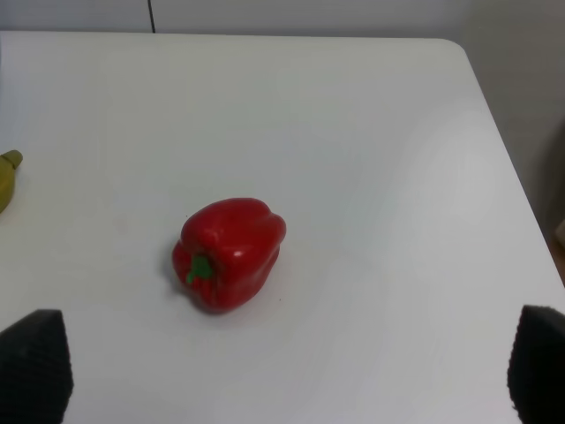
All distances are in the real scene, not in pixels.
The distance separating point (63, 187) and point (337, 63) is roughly thirty-five centimetres.
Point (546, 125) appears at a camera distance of eighty-one centimetres.
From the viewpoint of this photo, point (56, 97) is sixty centimetres away.
